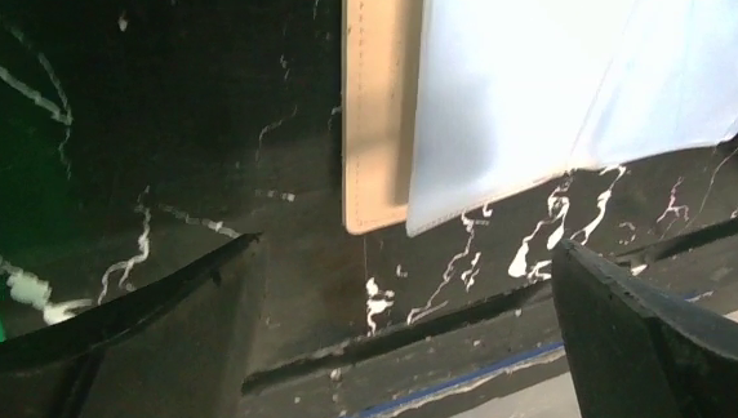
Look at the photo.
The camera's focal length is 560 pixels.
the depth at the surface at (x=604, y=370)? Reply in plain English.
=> The camera is 10.8 cm from the surface at (x=604, y=370).
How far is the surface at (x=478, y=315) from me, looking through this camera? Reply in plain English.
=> Close to 27.3 cm.
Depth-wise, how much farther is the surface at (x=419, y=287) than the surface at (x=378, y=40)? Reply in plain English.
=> 9.9 cm farther.
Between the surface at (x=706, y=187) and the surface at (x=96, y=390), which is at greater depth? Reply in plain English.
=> The surface at (x=706, y=187) is the farther one.
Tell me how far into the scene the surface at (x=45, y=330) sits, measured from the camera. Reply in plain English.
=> Its depth is about 9.0 cm.
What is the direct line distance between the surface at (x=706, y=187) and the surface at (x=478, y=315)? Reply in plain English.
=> Roughly 12.2 cm in a straight line.
